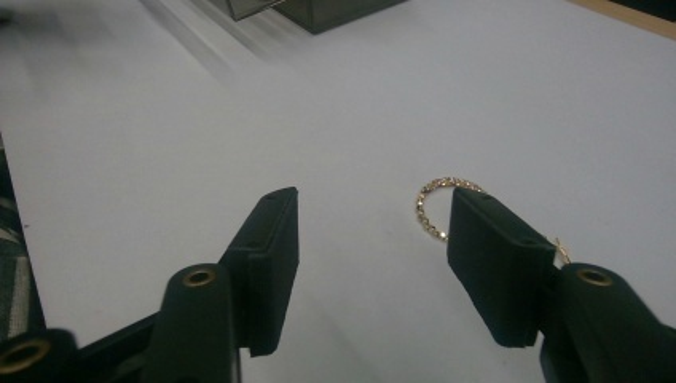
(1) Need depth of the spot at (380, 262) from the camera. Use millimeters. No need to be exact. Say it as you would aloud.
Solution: One hundred seventy-two millimetres
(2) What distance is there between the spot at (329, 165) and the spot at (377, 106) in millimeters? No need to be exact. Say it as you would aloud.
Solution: Sixty-eight millimetres
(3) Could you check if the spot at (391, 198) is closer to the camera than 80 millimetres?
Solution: No
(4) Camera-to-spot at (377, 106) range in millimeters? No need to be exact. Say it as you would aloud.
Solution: Two hundred fifty-two millimetres
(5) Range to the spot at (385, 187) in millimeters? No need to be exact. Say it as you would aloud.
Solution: Two hundred three millimetres
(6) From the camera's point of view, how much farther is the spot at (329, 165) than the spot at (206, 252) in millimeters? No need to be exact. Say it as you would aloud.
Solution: Thirty-nine millimetres
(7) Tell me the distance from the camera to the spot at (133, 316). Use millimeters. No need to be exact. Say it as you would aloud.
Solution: One hundred fifty-five millimetres
